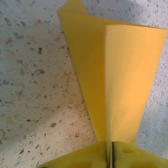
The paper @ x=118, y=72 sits thirteen centimetres from the camera.
